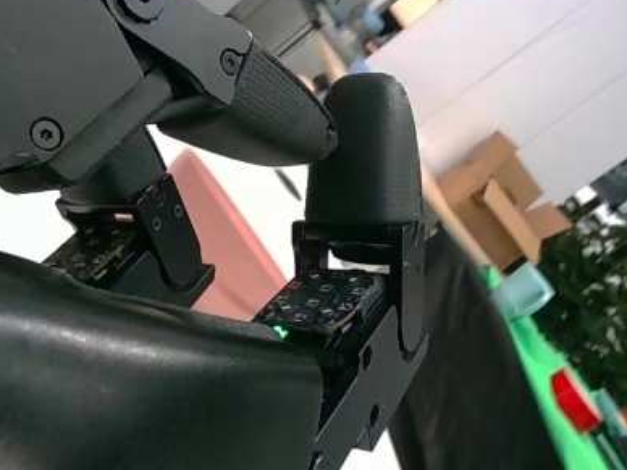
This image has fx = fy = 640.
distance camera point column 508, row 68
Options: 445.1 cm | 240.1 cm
240.1 cm
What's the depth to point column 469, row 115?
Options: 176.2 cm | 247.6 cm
247.6 cm
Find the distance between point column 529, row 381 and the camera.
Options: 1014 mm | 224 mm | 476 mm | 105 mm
1014 mm
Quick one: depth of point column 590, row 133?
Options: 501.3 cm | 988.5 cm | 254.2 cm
254.2 cm
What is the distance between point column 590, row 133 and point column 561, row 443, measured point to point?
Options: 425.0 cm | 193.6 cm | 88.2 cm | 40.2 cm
193.6 cm
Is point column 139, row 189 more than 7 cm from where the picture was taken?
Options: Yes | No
Yes
